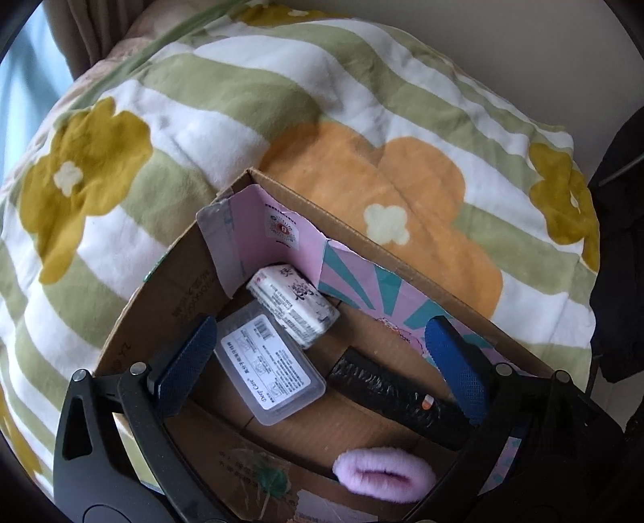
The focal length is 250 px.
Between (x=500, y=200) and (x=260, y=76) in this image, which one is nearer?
(x=260, y=76)

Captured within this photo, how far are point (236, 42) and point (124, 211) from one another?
253 mm

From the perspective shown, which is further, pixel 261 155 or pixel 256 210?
pixel 261 155

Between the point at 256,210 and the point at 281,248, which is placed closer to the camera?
the point at 256,210

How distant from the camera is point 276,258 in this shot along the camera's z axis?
8.12 inches

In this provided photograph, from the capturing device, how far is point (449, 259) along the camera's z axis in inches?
8.60

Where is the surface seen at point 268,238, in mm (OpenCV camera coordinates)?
(-40, -7, 185)

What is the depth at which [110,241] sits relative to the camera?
0.164 m

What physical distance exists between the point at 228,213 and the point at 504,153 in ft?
1.211

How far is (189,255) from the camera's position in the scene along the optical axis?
13.4 cm

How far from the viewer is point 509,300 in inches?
8.03

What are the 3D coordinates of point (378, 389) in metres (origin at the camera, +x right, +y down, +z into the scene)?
(0.044, 0.109, 0.165)

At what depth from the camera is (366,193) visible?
23.4 centimetres

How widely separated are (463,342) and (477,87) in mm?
506

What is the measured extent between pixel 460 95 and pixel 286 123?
11.27 inches

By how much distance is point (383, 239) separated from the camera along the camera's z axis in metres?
0.221

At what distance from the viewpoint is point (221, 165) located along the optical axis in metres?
0.203

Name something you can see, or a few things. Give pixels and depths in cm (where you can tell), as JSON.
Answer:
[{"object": "fluffy pink scrunchie", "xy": [384, 474]}, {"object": "white label", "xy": [267, 369], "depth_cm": 15.7}, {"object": "white tissue pack", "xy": [292, 303], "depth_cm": 16.9}, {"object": "open cardboard box", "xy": [172, 281], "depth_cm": 13.0}, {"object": "black wrapped roll", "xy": [396, 396], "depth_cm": 16.1}]
